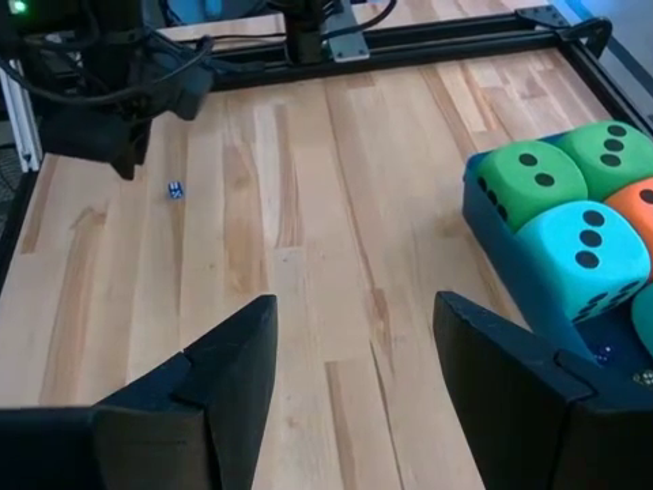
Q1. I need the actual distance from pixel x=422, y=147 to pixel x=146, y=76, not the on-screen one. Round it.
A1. About 0.32 m.

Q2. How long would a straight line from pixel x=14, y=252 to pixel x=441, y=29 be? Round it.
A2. About 0.64 m.

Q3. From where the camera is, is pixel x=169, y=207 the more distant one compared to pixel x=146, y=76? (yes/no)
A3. Yes

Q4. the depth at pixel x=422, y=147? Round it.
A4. About 0.54 m.

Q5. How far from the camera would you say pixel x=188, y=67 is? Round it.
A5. About 0.39 m.

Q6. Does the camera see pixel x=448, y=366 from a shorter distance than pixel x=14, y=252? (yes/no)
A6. Yes

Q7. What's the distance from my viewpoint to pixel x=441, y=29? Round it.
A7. That's 0.66 m.

